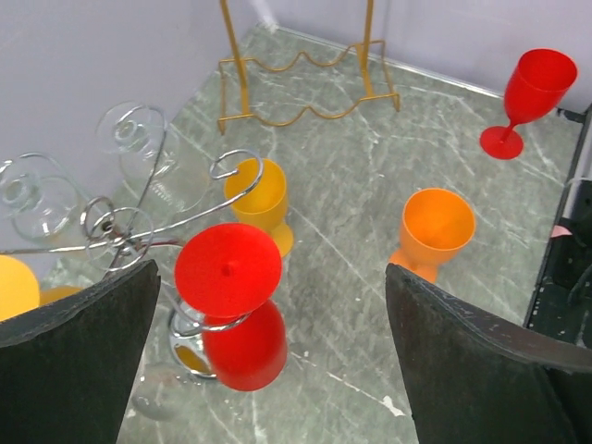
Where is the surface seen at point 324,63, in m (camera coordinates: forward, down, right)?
(0.841, -0.333, 0.059)

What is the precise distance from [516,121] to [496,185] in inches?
4.20

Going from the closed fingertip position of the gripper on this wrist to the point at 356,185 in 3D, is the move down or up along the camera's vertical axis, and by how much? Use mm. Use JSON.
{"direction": "up", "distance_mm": 82}

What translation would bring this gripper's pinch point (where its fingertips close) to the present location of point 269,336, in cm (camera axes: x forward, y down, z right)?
(19.8, 8.1, -1.3)

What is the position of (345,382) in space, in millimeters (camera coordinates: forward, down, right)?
(552, 222, 68)

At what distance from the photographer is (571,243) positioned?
2.005 feet

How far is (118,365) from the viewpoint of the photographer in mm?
114

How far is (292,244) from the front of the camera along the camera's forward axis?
0.653 metres

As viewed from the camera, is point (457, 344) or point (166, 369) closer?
point (457, 344)

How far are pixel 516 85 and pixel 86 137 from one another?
0.668 metres

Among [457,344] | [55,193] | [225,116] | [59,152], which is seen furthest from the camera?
[225,116]

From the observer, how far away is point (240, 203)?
1.733ft

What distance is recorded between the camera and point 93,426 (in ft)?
0.327

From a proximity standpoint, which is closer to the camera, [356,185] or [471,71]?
[356,185]

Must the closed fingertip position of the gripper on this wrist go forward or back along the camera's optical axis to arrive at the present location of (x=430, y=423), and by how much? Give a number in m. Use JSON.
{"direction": "back", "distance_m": 0.045}

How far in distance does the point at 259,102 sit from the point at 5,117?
17.29 inches

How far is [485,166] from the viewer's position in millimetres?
702

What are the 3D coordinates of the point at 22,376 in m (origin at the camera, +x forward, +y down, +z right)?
(0.072, 0.029, -0.051)

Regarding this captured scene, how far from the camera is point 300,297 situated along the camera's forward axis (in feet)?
2.009

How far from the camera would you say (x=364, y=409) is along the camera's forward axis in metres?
0.535

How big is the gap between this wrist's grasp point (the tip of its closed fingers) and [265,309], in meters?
0.212

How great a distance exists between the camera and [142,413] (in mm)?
549

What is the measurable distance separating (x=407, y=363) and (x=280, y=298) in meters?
0.500

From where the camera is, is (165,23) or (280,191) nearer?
(280,191)

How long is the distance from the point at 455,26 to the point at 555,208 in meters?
0.382

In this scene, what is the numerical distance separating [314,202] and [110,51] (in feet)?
1.323

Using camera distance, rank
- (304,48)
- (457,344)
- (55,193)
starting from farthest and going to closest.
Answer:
(304,48) > (55,193) > (457,344)
